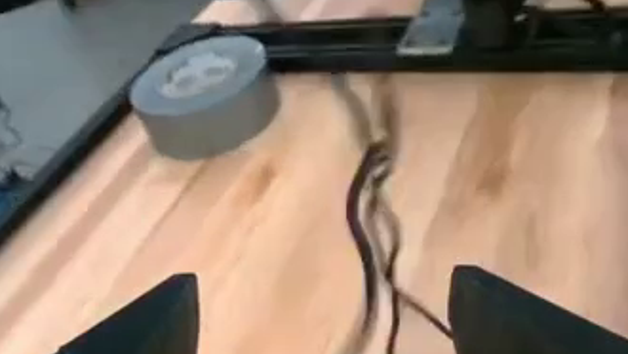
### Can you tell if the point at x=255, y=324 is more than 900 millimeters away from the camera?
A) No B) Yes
A

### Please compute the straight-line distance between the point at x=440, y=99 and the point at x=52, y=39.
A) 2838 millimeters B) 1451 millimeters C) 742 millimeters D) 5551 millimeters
A

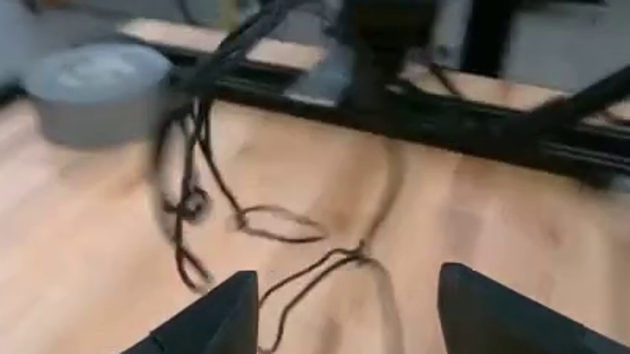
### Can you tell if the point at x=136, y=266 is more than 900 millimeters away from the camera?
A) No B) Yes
A

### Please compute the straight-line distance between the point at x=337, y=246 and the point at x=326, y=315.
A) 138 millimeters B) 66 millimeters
B

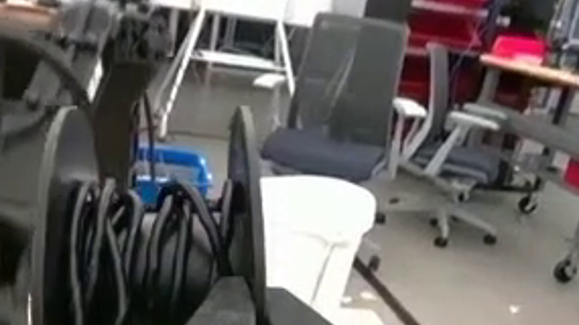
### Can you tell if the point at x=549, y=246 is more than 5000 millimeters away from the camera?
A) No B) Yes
A

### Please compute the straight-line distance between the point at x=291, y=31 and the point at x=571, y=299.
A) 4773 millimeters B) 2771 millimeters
B

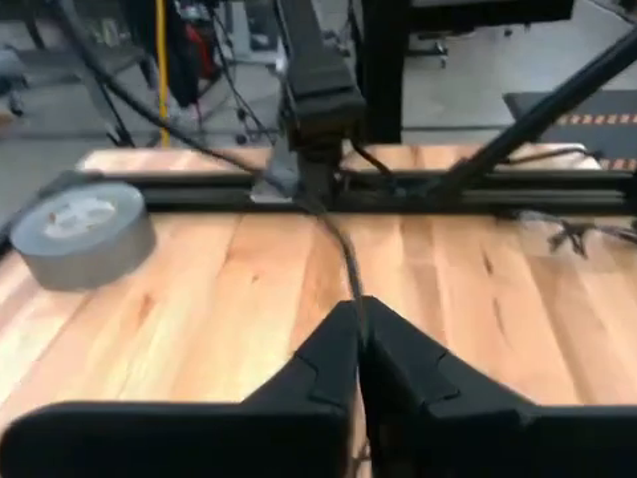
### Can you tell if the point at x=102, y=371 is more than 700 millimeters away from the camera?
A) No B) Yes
A

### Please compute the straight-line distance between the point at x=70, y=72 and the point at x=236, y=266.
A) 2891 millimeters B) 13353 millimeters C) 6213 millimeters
A

